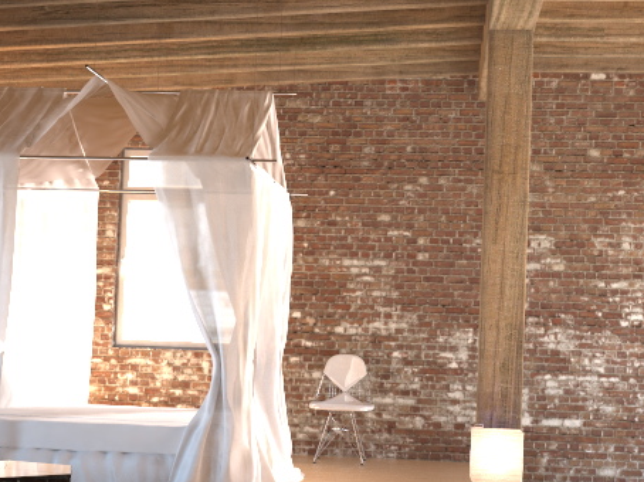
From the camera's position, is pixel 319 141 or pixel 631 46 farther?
pixel 319 141

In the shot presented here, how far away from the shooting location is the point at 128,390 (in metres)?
11.1

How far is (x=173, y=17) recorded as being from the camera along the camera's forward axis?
347 inches

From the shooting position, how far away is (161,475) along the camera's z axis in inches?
292

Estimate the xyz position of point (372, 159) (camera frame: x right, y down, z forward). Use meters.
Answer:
(0.44, -0.71, 11.03)

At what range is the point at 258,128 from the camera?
7981 millimetres

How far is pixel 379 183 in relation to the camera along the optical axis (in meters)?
11.0

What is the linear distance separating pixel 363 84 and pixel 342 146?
0.58 metres

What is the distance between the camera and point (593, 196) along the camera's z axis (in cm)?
1082

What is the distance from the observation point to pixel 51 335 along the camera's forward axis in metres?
9.38

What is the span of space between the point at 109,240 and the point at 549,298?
12.8 feet

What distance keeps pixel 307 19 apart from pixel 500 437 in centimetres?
347

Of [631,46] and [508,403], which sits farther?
[631,46]

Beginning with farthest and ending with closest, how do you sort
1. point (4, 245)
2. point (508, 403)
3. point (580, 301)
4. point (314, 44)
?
point (580, 301)
point (314, 44)
point (508, 403)
point (4, 245)

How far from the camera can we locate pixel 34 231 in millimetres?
9523

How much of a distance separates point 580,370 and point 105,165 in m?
4.41

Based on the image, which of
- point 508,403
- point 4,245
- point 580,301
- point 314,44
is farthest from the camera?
point 580,301

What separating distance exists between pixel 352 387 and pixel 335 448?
552 millimetres

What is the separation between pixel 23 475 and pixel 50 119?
12.5ft

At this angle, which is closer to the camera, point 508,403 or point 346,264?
point 508,403

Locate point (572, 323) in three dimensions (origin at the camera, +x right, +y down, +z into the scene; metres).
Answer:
(2.15, 0.71, 10.76)

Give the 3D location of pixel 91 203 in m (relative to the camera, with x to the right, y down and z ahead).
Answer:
(-1.75, -0.28, 9.48)

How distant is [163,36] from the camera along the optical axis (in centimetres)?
942
